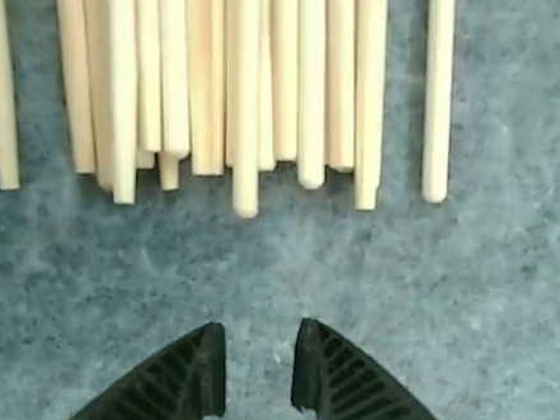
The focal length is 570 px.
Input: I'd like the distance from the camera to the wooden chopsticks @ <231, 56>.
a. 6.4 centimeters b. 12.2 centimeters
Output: b.
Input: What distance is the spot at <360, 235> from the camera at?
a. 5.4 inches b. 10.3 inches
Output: a.
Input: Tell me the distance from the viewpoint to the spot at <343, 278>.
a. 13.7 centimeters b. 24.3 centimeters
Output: a.
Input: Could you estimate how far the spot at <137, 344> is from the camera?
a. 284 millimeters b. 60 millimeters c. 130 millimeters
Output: c.
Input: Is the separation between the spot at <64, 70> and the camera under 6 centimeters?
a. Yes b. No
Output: b.
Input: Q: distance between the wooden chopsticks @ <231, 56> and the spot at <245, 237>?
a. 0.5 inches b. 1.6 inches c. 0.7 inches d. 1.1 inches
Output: b.
